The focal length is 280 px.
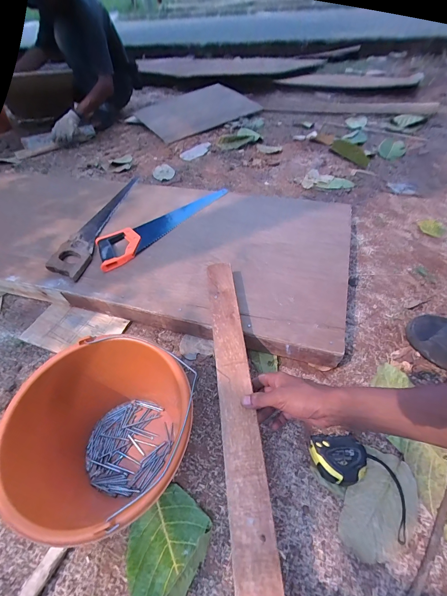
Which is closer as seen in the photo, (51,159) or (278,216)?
(278,216)

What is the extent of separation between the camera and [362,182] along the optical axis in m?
1.04

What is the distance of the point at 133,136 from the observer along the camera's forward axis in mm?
1500

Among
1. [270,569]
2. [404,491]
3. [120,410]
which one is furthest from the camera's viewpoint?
[120,410]

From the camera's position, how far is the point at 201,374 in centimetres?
58.9

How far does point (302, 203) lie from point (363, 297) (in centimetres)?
33.0

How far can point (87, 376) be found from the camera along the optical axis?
46.8 cm

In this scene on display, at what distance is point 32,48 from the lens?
1.53 meters

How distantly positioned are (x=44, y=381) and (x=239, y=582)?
356 millimetres

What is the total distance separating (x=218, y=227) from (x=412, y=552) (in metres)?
0.72

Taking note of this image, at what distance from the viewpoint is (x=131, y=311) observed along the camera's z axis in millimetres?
638

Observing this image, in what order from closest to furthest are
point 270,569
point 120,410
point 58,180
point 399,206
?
1. point 270,569
2. point 120,410
3. point 399,206
4. point 58,180

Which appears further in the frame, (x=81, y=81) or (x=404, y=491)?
(x=81, y=81)

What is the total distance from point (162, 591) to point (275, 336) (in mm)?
400

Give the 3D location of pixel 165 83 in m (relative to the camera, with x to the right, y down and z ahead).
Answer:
(-0.426, -1.559, 2.058)

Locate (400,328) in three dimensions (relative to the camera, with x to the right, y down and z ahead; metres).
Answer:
(0.391, 0.068, 0.626)

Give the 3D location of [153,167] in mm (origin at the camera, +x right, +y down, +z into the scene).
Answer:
(-308, -576, 1245)

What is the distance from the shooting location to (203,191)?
2.947 ft

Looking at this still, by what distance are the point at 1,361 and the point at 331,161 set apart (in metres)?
1.33

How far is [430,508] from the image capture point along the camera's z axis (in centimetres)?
42.0

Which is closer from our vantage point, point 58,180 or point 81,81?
point 58,180

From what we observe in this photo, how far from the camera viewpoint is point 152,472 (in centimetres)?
47.2

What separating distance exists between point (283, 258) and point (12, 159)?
147.5 centimetres
